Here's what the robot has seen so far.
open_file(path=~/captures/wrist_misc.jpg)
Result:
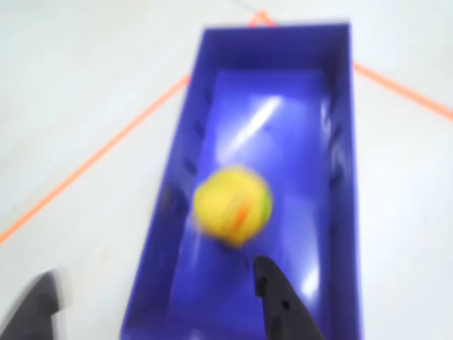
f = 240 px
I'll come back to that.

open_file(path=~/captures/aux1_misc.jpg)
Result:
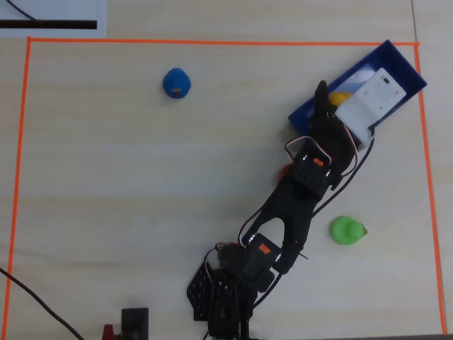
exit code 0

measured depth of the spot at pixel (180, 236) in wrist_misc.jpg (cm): 21.6
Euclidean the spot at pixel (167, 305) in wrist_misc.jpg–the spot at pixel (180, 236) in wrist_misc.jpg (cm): 5.5
